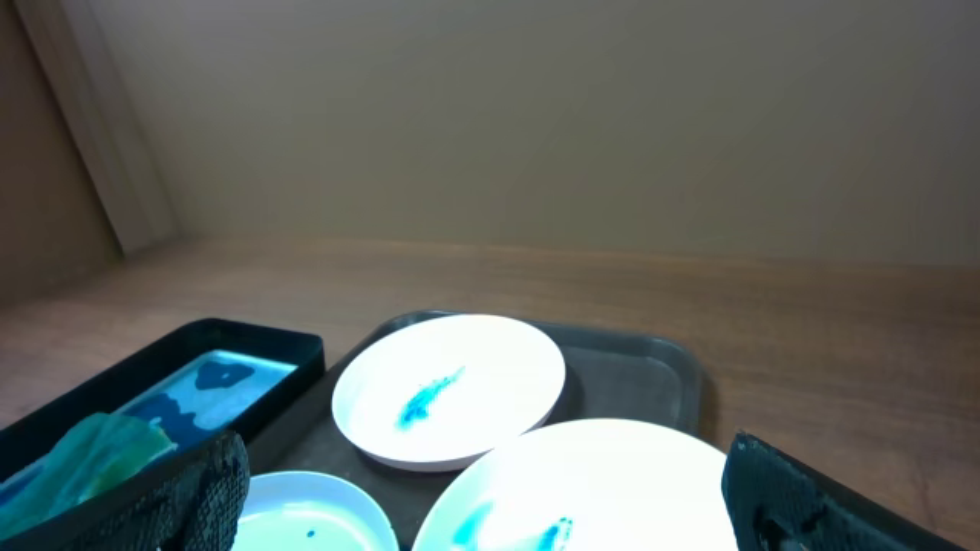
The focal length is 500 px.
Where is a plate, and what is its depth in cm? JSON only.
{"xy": [450, 387], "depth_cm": 40.8}
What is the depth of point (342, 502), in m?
0.302
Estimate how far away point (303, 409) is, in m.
0.402
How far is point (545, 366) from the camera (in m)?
0.397
